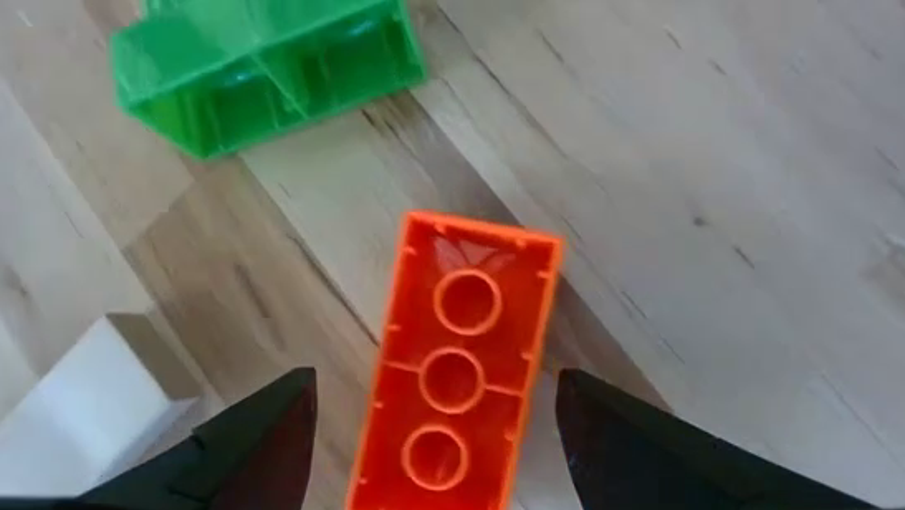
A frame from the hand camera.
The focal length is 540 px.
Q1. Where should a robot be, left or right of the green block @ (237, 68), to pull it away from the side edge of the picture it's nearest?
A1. Right.

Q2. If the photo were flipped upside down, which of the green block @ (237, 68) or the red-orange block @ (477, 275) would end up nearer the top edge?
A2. The red-orange block.

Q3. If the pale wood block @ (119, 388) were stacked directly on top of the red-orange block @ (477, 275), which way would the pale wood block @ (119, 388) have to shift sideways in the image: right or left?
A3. Right.

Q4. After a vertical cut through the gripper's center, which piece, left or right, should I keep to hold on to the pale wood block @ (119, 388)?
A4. Left.

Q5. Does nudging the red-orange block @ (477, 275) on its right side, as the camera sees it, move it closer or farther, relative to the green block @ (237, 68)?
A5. Closer.

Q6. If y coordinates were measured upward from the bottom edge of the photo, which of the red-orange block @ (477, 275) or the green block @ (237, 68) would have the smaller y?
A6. The red-orange block.

